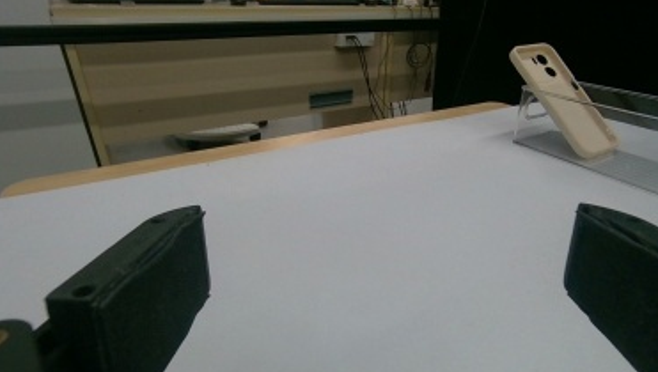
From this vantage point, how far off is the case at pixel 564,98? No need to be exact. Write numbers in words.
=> forty-five centimetres
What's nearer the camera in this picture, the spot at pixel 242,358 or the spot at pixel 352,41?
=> the spot at pixel 242,358
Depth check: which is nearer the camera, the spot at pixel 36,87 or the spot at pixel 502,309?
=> the spot at pixel 502,309
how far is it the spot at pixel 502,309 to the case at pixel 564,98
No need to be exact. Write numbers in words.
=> thirty-three centimetres
